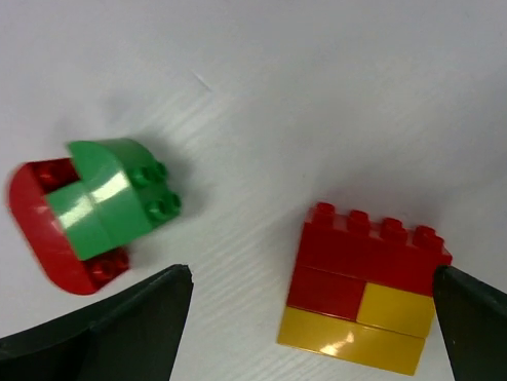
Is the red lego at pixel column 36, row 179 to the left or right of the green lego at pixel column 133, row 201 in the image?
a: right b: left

b

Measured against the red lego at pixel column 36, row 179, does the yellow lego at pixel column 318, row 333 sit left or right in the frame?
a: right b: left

a

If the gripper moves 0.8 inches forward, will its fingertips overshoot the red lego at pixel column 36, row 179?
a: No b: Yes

a

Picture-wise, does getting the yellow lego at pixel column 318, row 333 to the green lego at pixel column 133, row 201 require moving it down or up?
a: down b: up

b

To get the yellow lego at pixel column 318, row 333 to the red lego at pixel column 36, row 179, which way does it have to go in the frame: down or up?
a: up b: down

a

